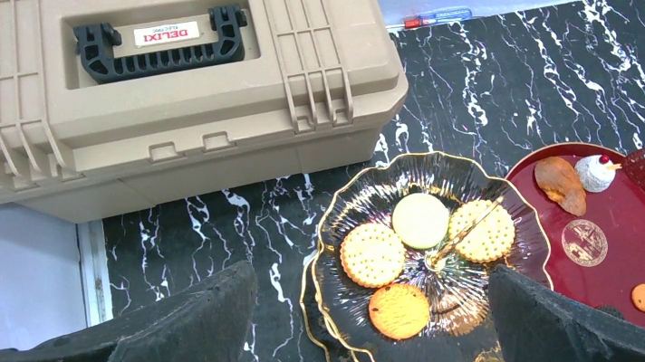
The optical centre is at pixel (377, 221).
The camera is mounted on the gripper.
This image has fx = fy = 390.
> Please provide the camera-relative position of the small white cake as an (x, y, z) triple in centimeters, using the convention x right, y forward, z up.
32.2, 57.3, 7.2
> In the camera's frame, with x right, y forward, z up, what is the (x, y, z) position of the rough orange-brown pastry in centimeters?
27.3, 57.5, 5.2
